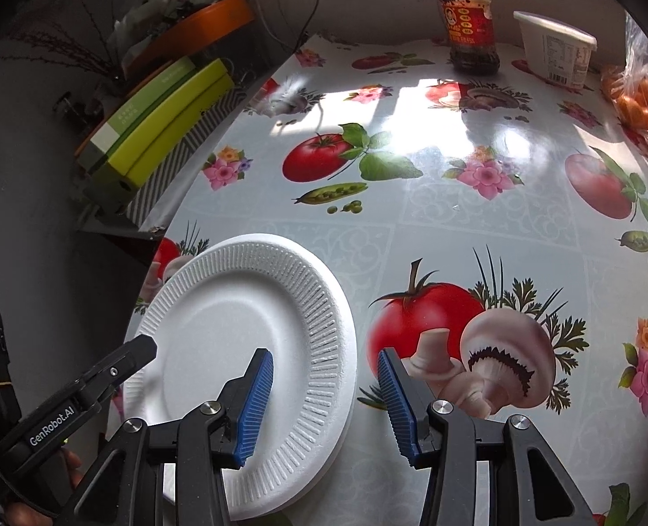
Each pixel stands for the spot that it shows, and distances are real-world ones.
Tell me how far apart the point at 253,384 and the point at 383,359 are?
5.4cm

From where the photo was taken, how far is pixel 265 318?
0.154 meters

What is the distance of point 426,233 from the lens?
15.4 centimetres

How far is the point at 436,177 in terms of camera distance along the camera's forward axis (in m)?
0.173

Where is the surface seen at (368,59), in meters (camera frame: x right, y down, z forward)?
(0.071, -0.331, 0.344)

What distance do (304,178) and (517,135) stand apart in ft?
0.618

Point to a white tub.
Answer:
[554,46]

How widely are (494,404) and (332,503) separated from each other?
0.305ft

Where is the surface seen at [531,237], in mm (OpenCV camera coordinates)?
(122, -18, 127)

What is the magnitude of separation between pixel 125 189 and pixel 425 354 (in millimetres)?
445

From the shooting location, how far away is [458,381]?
4.27 inches

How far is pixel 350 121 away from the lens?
246 mm

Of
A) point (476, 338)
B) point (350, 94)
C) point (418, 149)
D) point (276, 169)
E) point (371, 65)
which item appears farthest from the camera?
point (371, 65)

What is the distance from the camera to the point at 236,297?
16.8cm

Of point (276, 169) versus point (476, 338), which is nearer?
point (476, 338)

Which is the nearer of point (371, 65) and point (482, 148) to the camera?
point (482, 148)

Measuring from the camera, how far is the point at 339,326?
0.405ft

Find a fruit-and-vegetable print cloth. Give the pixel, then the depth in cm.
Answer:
(457, 205), 15.6 cm

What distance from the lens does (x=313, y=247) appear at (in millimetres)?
180

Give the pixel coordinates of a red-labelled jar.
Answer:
(470,28)
